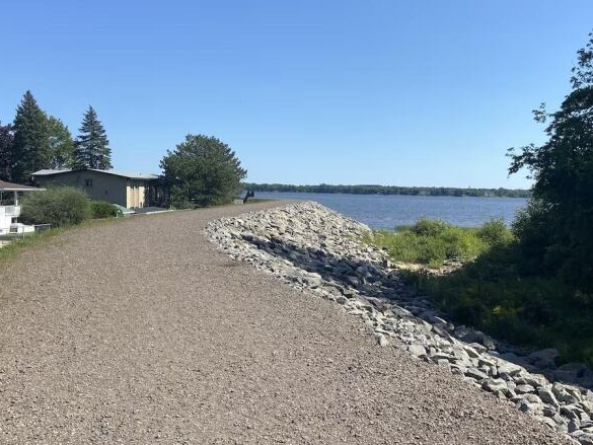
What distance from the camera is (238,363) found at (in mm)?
6001

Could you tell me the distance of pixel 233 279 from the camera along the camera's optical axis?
10750 mm

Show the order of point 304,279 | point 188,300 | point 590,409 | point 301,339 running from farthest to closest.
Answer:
point 304,279 → point 188,300 → point 301,339 → point 590,409

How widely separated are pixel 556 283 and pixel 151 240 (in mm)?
12720

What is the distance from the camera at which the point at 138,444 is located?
418cm

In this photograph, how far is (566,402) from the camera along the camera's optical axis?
6.00 m

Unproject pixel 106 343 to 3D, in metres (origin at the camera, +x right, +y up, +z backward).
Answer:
(-2.34, -1.49, -6.62)

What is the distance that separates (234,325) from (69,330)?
7.09ft

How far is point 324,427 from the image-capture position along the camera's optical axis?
4.57m

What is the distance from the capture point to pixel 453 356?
6.96 meters

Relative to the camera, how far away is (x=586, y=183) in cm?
1320

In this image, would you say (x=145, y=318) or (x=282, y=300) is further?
(x=282, y=300)

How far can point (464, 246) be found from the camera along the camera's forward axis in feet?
86.0

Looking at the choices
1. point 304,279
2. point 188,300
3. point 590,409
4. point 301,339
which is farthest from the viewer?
point 304,279

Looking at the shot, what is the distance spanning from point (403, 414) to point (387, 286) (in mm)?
10963

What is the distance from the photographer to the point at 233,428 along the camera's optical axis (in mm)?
4491

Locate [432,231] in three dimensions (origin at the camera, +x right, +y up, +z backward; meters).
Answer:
(8.65, -0.58, -33.20)

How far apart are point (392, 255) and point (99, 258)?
15.2m

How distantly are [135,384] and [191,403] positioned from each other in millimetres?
745

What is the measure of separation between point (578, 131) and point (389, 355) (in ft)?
39.0

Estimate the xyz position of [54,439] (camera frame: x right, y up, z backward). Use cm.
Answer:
(-190, -170, -422)

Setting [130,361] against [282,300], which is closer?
[130,361]

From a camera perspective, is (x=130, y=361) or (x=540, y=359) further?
(x=540, y=359)
